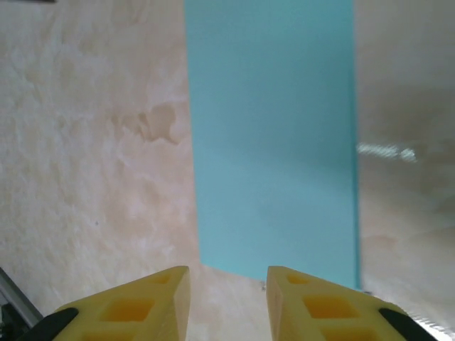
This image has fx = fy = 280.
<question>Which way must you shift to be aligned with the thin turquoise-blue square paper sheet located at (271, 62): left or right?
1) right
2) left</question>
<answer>1)</answer>
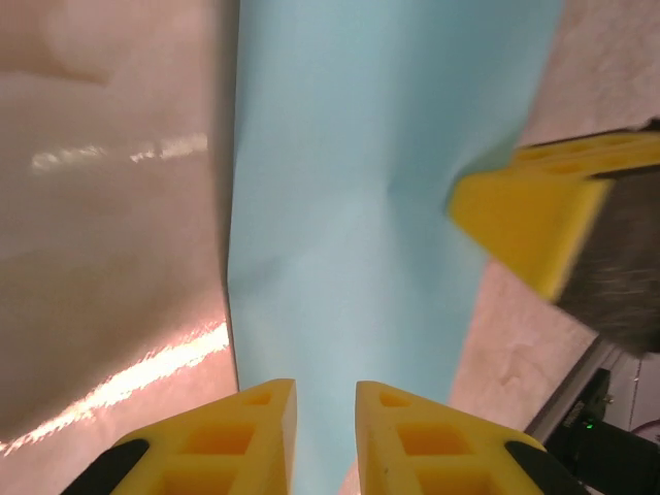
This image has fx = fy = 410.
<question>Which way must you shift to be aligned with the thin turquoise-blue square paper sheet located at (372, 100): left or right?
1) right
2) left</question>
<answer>1)</answer>
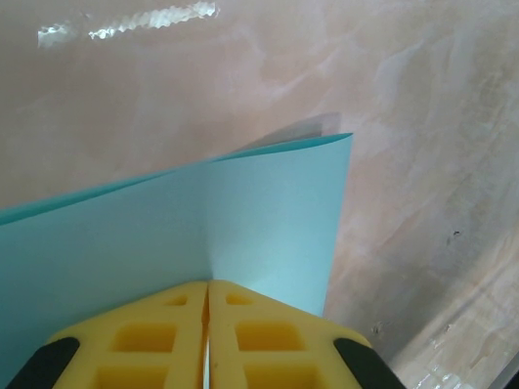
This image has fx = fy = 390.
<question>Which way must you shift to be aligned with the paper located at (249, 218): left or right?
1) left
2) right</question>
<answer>2)</answer>
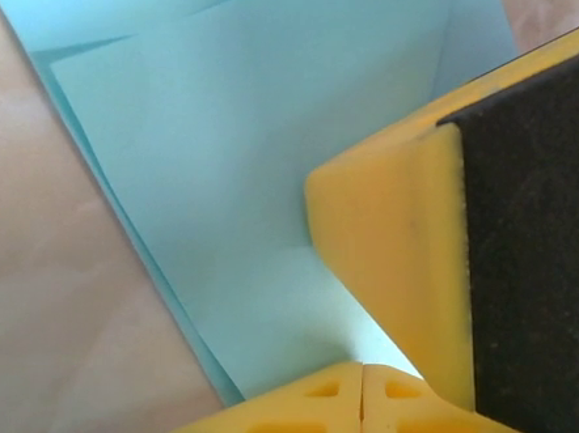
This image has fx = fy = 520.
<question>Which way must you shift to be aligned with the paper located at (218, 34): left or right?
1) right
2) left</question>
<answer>2)</answer>
